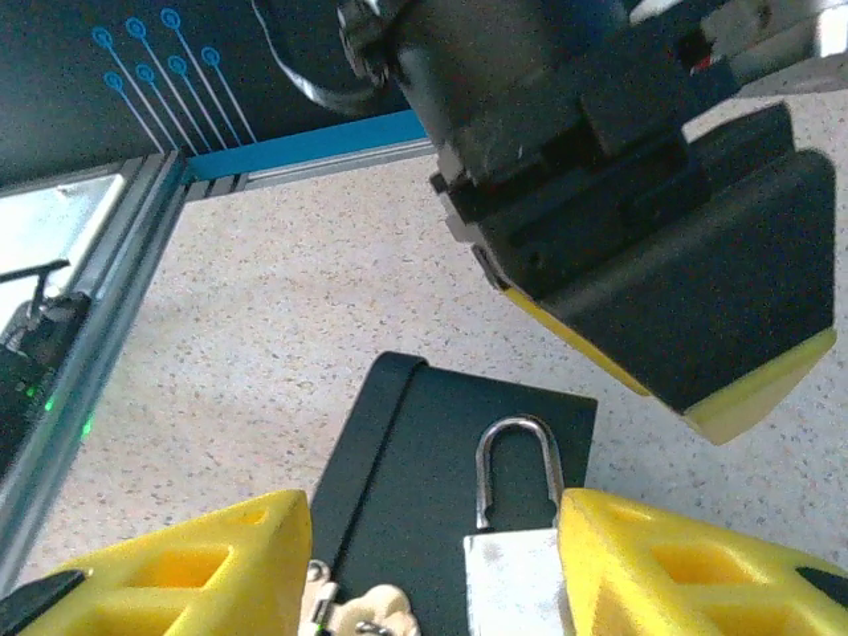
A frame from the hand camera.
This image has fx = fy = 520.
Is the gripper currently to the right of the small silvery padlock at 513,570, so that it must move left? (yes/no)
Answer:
no
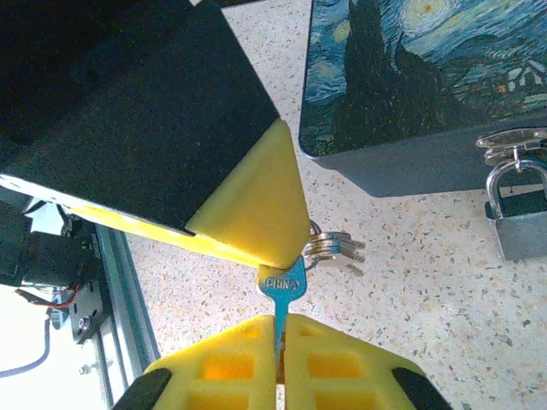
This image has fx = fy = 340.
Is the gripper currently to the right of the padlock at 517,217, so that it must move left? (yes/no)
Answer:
no
